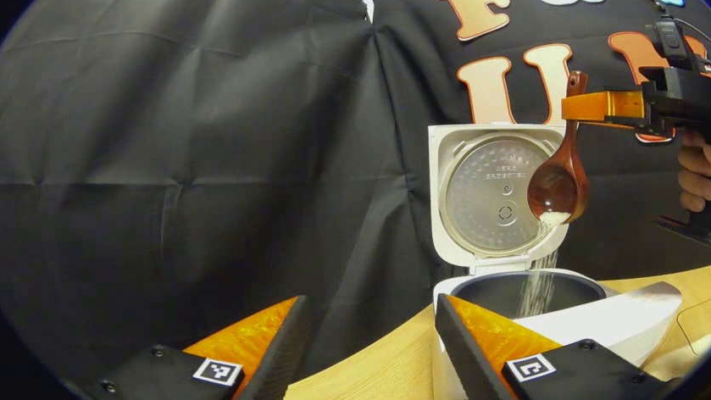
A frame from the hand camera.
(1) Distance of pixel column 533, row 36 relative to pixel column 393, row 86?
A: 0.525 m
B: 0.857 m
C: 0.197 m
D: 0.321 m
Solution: A
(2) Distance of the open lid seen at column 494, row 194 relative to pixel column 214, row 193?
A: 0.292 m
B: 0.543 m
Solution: B
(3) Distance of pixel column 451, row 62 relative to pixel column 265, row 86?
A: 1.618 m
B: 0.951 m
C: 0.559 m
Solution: C
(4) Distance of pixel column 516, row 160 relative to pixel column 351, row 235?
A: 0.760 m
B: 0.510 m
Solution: B
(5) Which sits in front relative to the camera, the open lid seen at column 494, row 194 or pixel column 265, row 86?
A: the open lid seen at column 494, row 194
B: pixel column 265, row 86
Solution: A
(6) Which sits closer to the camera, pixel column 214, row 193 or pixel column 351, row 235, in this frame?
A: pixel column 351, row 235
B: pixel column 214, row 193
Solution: B
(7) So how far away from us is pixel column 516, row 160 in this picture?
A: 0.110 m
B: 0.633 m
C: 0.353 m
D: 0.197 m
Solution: C
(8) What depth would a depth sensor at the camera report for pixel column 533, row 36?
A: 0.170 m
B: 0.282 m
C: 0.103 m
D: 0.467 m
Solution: D
